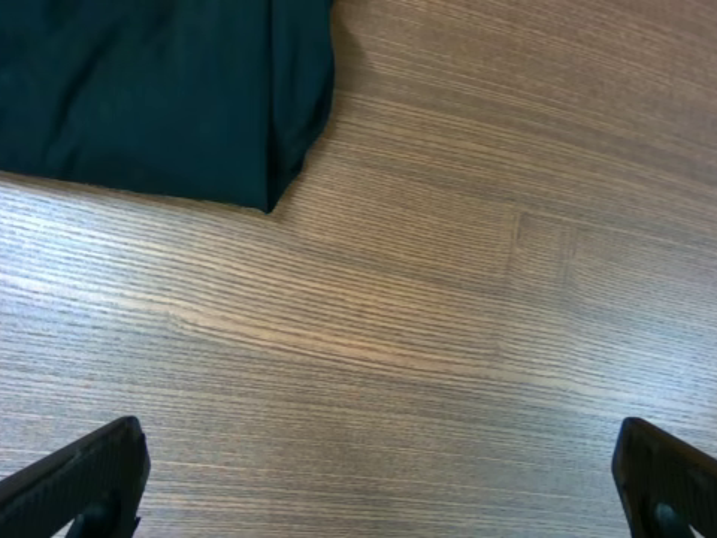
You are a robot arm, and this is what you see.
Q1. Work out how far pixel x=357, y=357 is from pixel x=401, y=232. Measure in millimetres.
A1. 68 mm

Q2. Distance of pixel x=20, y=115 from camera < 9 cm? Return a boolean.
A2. False

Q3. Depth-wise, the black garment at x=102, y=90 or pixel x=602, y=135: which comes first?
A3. The black garment at x=102, y=90

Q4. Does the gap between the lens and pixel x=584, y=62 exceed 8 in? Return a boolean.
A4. True

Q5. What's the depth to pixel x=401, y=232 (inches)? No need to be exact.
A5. 10 in

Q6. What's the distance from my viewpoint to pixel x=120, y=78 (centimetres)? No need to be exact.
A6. 19 cm

